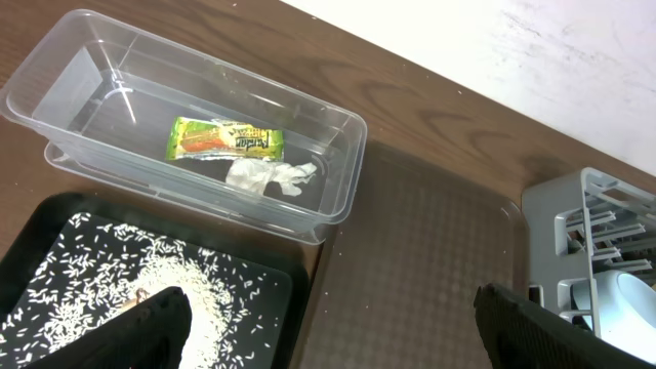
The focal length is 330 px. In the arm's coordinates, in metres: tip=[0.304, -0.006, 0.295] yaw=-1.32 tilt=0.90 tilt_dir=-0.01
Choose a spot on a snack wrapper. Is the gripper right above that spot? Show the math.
Snack wrapper: pixel (219, 138)
Spot straight below the gripper: (241, 318)
Error right in the picture ≈ -0.050 m
Error up in the picture ≈ 0.204 m
Picture right, in the arm's axes = (cos(yaw), sin(yaw)) = (cos(-1.32), sin(-1.32)) = (0.248, -0.969)
Picture up, in the arm's axes = (-sin(yaw), cos(yaw)) = (0.969, 0.248)
Move = error right × picture right + error up × picture up = -0.050 × (0.248, -0.969) + 0.204 × (0.969, 0.248) = (0.185, 0.099) m
Target = tip + move = (0.304, -0.006) + (0.185, 0.099) = (0.489, 0.093) m
Distance to move = √(0.185² + 0.099²) = 0.210 m
Lined up (within 0.02 m)? 0.210 ≥ 0.02, so no
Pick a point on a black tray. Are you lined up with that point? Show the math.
Black tray: pixel (67, 204)
Spot straight below the gripper: (241, 318)
Error right in the picture ≈ -0.191 m
Error up in the picture ≈ 0.107 m
Picture right, in the arm's axes = (cos(yaw), sin(yaw)) = (cos(-1.32), sin(-1.32)) = (0.248, -0.969)
Picture up, in the arm's axes = (-sin(yaw), cos(yaw)) = (0.969, 0.248)
Move = error right × picture right + error up × picture up = -0.191 × (0.248, -0.969) + 0.107 × (0.969, 0.248) = (0.056, 0.212) m
Target = tip + move = (0.304, -0.006) + (0.056, 0.212) = (0.360, 0.206) m
Distance to move = √(0.056² + 0.212²) = 0.219 m
Lined up (within 0.02 m)? 0.219 ≥ 0.02, so no
